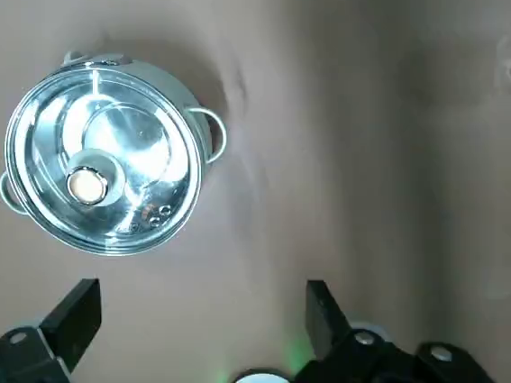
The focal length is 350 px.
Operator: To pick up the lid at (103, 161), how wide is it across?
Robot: 24.5 centimetres
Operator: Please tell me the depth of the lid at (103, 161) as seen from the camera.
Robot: 40.1 centimetres
